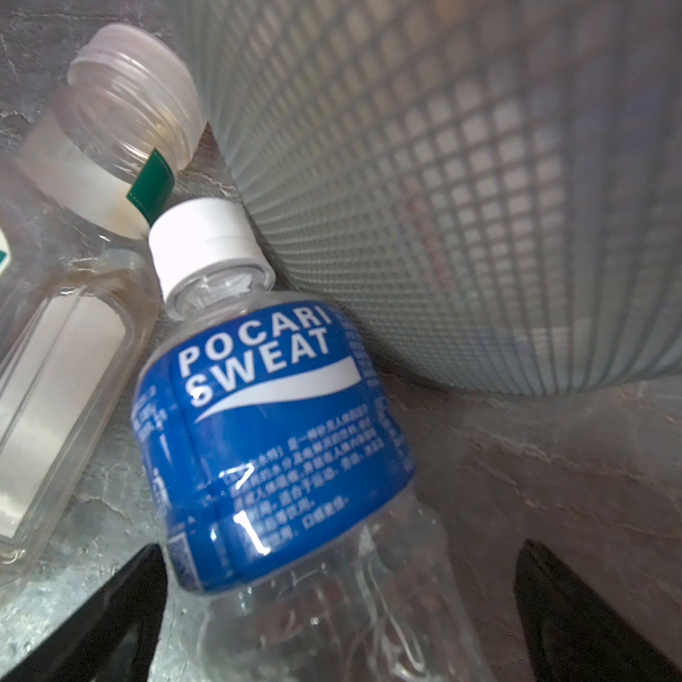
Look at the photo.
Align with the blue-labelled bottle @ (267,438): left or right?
Left

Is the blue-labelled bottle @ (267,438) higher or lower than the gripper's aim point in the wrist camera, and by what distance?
0.037 m up

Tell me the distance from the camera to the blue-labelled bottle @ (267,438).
0.078 m

